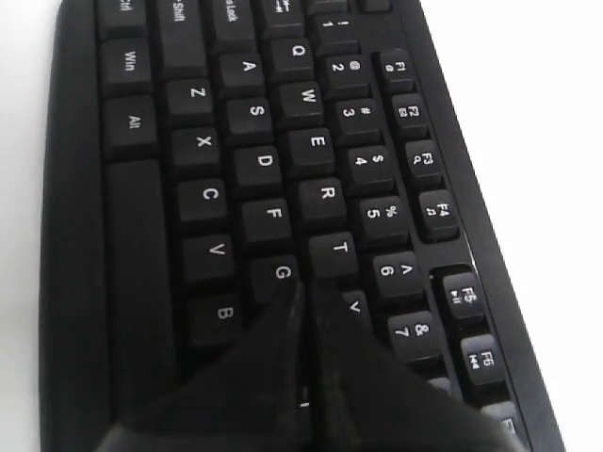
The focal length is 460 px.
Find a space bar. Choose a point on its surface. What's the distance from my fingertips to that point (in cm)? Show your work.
Where the fingertips would meet: at (307, 337), depth ≈ 12.0 cm
Space bar: at (143, 367), depth ≈ 12.9 cm
Forward = object depth − fingertip depth = 12.9 − 12.0 = 0.9 cm
Right of the fingertips ≈ -4.5 cm
Down from the fingertips ≈ 1.1 cm
Straight-line distance = √(forward² + right² + down²) = √(0.9² + (-4.5)² + 1.1²) = 4.7 cm
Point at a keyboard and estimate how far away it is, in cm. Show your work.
Pixel: (246, 146)
Edges: (42, 226), (491, 226)
Apparent span = 491 − 42 = 449 px
True span ≈ 14.5 cm
Depth = focal length × true span / apparent span = 460 × 14.5 / 449 = 14.9 cm
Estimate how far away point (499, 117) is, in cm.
19.8
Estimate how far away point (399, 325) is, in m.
0.139
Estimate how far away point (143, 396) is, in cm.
12.6
